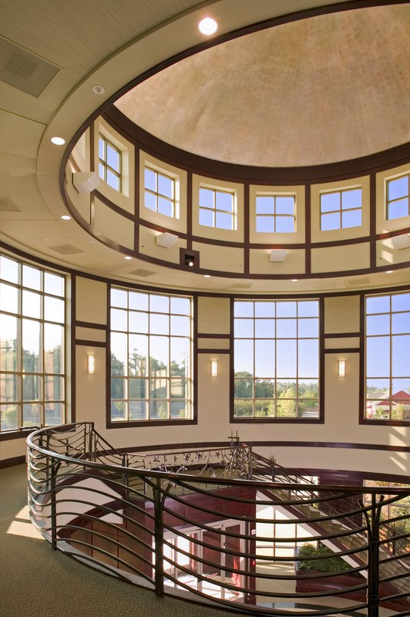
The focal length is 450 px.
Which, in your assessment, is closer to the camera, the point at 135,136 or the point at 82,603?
the point at 82,603

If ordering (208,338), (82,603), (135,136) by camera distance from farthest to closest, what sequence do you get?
(208,338), (135,136), (82,603)

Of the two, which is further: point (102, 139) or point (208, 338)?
point (208, 338)

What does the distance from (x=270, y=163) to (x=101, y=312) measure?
5680 mm

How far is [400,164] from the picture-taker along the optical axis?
10.5 metres

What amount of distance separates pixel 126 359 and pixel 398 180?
7786mm

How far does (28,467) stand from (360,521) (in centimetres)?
937

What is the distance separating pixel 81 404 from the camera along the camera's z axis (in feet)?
31.9

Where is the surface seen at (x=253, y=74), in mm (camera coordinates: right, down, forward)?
(1092, -5221, 10086)

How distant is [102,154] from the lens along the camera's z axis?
8961 mm

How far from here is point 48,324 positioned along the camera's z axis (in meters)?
9.29

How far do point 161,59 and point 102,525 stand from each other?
25.8ft

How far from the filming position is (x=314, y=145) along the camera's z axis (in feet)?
37.0

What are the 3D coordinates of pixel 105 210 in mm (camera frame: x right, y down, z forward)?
(-1920, -1905, 8758)

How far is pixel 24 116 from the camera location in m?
4.33

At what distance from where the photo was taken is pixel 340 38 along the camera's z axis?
9.47m

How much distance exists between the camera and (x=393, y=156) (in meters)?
10.7

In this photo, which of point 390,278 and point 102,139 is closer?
point 102,139

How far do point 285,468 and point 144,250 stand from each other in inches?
254

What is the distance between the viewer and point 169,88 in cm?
984

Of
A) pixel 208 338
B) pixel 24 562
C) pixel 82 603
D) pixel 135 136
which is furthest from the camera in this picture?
pixel 208 338

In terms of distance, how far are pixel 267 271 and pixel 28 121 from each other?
7658 mm

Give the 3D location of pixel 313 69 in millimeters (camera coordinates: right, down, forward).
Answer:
(2415, -5338, 10078)
